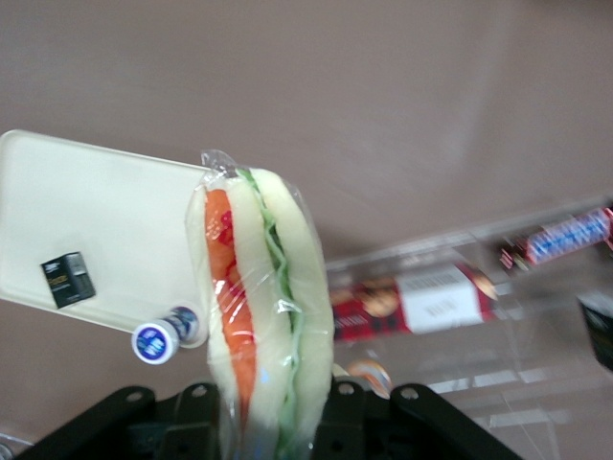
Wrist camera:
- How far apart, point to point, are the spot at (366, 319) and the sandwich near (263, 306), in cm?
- 29.7 centimetres
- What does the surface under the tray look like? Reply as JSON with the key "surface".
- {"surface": "plain, smooth, brownish-grey"}
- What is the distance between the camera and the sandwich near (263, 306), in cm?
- 12.6 centimetres
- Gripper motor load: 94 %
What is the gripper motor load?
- The gripper motor load is 94 %.
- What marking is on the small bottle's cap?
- The white cap has a round blue label with light markings on it.
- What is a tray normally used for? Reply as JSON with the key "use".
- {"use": "holding or carrying items"}
